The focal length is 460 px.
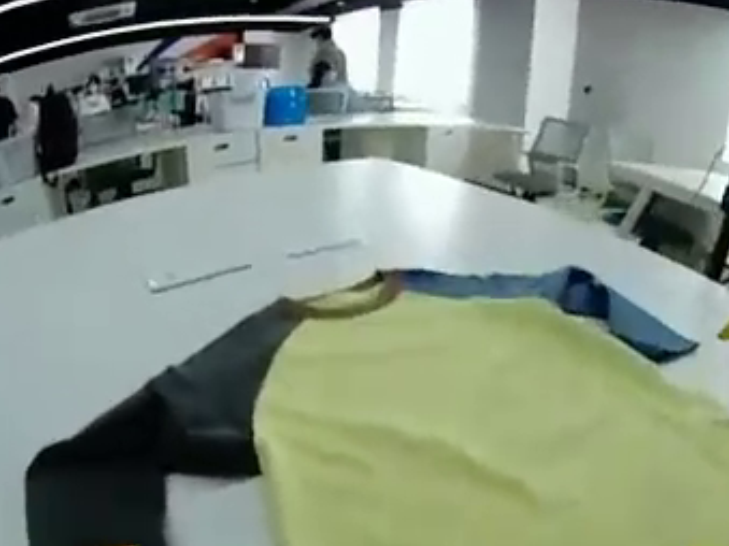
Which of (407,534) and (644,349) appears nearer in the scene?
(407,534)

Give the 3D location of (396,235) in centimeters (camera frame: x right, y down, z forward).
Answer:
(4.7, -5.6, 67.2)

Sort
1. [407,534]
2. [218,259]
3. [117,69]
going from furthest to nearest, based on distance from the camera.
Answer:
1. [117,69]
2. [218,259]
3. [407,534]

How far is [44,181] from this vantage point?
1.796 metres

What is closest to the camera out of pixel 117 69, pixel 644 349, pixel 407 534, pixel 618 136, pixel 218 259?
pixel 407 534

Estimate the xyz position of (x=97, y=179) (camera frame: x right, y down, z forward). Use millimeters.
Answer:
(-1939, -769, 2891)

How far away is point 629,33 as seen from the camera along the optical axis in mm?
4141

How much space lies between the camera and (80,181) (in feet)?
9.202

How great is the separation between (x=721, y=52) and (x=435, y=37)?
361.3 centimetres

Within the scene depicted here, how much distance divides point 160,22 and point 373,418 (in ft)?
24.130

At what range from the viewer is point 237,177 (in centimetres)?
110.5

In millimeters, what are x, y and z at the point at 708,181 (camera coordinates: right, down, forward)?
(2087, -693, 2220)

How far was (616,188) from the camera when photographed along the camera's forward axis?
2281 mm

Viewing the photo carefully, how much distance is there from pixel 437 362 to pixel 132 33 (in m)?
7.385

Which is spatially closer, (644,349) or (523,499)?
(523,499)

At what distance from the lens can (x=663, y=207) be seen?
2.192 m

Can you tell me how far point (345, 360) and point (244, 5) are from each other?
7.635 m

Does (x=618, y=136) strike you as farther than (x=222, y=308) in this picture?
Yes

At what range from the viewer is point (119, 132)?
10.015ft

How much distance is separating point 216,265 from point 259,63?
5178 millimetres

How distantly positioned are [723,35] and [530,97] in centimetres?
244.9

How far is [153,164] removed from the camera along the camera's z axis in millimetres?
3024

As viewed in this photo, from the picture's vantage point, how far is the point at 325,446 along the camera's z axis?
274 millimetres
